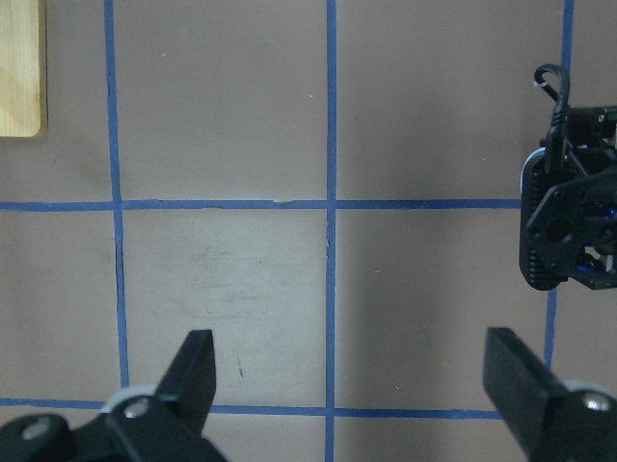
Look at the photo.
Taking depth into account, the spot at x=247, y=129 and the spot at x=552, y=418 are forty-three centimetres apart.
Taking depth into account, the spot at x=447, y=174 and the spot at x=538, y=87 are thirteen centimetres apart.
Taking depth into account, the spot at x=118, y=230 and the spot at x=52, y=255 are eight centimetres apart.
Weighing the spot at x=552, y=418 against the spot at x=447, y=174 for camera distance, the nearer is the spot at x=552, y=418.
The range from the camera to the spot at x=52, y=255 is fifty-two centimetres.
